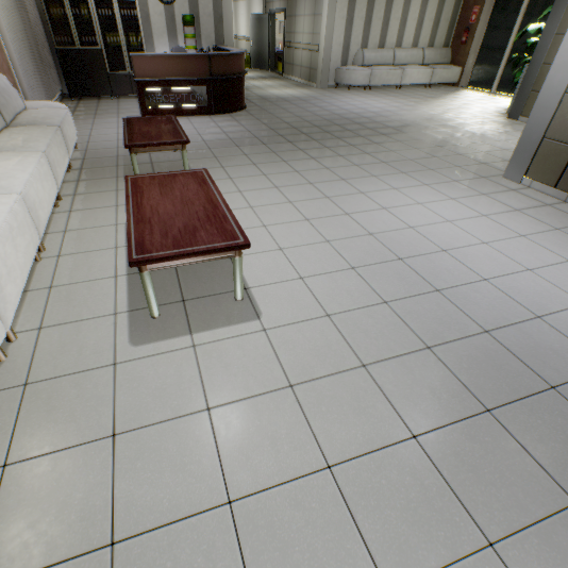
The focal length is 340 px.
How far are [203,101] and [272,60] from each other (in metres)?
9.76

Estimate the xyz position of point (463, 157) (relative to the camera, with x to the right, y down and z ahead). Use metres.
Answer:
(2.95, -2.08, 5.88)

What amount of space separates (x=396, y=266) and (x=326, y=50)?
1095 centimetres

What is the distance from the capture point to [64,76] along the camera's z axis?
870 cm

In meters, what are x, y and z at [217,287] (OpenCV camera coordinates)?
(-0.55, 0.04, 2.77)

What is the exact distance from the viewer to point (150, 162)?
522cm

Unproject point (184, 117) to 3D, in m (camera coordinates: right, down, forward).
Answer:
(-2.31, -3.81, 7.79)

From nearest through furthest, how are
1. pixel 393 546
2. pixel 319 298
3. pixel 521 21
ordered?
pixel 393 546, pixel 319 298, pixel 521 21

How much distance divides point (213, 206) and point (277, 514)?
7.04 ft

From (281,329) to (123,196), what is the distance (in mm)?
2988

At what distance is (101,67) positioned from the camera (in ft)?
29.2

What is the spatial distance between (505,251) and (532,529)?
260cm

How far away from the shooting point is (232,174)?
4.89m

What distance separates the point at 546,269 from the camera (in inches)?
126

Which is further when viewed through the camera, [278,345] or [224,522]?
[278,345]

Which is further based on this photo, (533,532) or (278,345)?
(278,345)

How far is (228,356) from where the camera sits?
2.19 m

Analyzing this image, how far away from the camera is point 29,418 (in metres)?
1.76

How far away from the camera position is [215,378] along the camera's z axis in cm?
205

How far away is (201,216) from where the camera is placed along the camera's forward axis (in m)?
2.61

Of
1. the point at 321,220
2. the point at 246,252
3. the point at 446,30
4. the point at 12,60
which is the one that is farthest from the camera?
the point at 446,30

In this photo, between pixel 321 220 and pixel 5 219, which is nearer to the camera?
pixel 5 219

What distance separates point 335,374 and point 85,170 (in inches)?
187
